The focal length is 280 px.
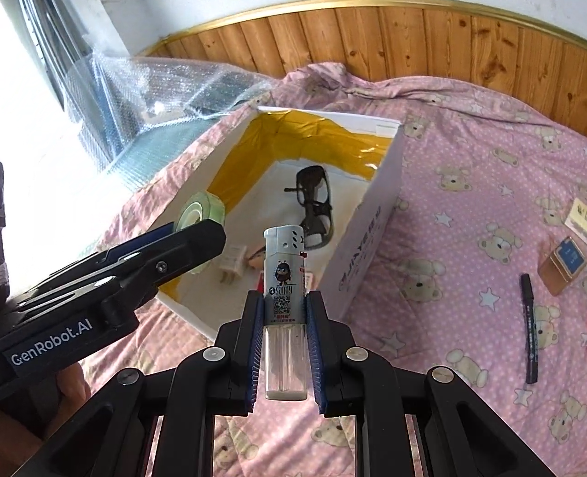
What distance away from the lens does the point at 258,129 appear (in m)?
0.417

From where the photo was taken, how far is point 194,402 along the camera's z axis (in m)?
0.058

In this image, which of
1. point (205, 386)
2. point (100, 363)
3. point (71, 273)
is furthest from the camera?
point (100, 363)

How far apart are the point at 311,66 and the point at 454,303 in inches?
22.35

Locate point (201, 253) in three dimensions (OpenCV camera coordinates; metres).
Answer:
(-0.042, 0.007, 0.127)

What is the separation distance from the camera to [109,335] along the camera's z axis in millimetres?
73

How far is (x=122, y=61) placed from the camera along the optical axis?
65.7 centimetres

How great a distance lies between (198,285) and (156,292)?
0.290 metres

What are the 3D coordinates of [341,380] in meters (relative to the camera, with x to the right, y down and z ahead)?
(0.014, 0.040, 0.073)

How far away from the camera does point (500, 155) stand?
14.53 inches

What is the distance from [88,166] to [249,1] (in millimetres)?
798

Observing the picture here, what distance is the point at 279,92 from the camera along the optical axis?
560 mm

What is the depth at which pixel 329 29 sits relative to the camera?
48.3 cm

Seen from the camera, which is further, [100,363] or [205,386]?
[100,363]

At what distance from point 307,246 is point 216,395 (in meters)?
0.302

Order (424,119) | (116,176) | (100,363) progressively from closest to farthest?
(100,363)
(424,119)
(116,176)

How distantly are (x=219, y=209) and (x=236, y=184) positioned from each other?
0.281 metres

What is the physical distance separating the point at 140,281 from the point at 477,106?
58.0cm

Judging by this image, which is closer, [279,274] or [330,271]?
[279,274]

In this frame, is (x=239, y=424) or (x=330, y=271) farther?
(x=239, y=424)

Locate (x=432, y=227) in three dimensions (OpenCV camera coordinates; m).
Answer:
(0.187, -0.014, 0.350)

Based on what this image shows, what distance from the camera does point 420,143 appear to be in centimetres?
43.4

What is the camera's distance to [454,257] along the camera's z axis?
1.045ft
